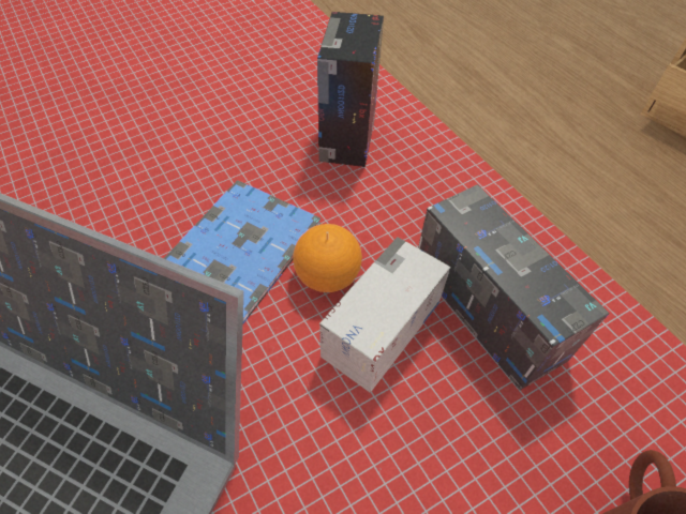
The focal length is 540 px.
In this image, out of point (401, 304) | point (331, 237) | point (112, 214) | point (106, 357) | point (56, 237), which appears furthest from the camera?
point (112, 214)

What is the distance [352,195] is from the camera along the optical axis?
68.5 centimetres

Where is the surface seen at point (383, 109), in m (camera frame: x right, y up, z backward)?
(0.057, 0.212, -0.782)

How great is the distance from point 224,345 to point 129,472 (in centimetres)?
18.7

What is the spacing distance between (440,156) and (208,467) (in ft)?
1.571

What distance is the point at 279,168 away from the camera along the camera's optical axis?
710 mm

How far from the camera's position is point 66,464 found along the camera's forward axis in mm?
471

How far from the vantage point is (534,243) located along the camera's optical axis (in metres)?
0.522

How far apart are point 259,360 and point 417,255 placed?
193mm

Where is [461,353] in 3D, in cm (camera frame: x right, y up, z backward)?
(12.1, -9.9, -56.1)

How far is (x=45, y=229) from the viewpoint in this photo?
1.285 ft

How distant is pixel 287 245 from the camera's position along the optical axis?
624mm

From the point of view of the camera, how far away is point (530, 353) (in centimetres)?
49.6

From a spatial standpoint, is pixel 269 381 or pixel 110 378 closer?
pixel 110 378

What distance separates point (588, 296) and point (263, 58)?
61.0 centimetres

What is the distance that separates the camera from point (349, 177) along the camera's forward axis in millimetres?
703

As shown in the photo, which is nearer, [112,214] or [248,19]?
[112,214]

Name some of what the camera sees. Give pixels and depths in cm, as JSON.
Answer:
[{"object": "laptop", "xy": [55, 372], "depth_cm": 51.9}, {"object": "box", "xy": [508, 287], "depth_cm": 49.3}, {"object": "book", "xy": [244, 241], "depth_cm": 62.6}]
